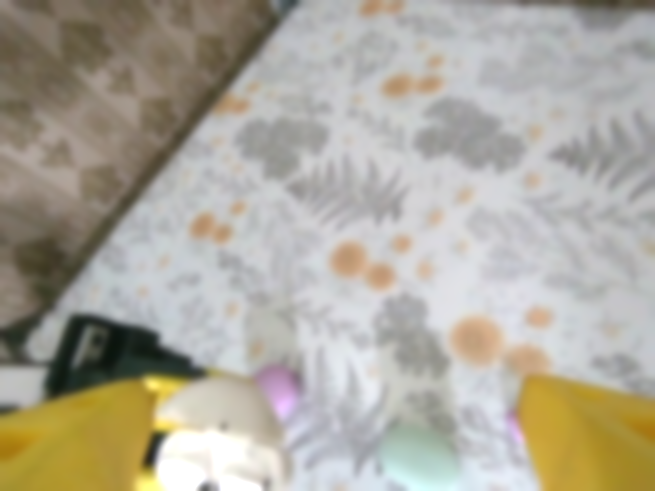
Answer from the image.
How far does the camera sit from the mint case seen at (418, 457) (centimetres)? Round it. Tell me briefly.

Roughly 29 cm from the viewpoint.

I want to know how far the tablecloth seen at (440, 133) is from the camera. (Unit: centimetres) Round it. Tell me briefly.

44 cm, roughly.

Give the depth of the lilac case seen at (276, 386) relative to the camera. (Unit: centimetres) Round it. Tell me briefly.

About 36 cm.

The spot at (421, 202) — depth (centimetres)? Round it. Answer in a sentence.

That's 41 cm.

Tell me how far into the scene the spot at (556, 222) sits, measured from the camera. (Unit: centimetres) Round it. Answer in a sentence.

It's roughly 35 cm from the lens.

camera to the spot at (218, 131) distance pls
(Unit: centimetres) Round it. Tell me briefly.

Roughly 60 cm from the viewpoint.

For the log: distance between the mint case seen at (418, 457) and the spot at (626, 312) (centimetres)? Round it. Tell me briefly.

~19 cm

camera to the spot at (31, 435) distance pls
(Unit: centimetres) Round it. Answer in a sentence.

It's about 7 cm away.

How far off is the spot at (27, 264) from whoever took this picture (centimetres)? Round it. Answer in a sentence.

I'd estimate 59 cm.

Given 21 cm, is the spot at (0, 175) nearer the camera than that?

nope

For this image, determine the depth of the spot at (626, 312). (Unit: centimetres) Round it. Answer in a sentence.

The camera is 30 cm from the spot at (626, 312).

